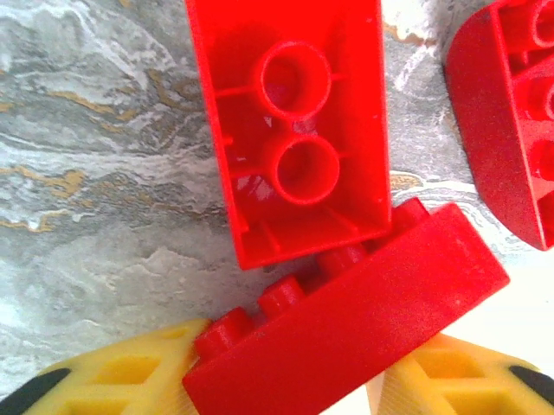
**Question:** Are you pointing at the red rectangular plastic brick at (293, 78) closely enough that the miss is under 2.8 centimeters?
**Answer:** no

